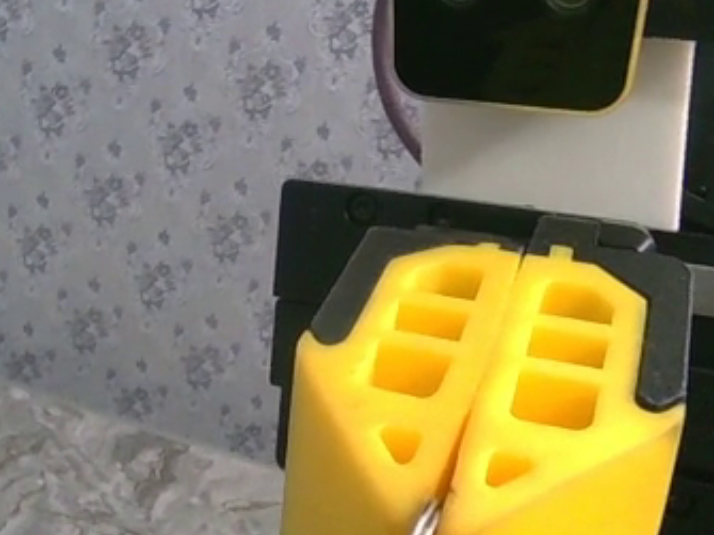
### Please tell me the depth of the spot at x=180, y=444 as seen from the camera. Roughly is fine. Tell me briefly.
Approximately 0.71 meters.

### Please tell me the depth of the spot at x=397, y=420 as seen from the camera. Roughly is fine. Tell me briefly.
Approximately 0.10 meters.

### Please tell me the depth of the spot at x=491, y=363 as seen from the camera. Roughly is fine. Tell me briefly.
Approximately 0.11 meters.

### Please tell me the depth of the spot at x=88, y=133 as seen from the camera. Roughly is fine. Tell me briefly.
Approximately 0.74 meters.

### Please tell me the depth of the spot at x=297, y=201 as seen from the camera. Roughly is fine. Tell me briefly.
Approximately 0.16 meters.

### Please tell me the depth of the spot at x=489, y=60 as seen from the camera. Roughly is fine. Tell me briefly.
Approximately 0.15 meters.

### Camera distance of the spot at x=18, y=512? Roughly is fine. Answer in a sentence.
That's 0.57 meters.

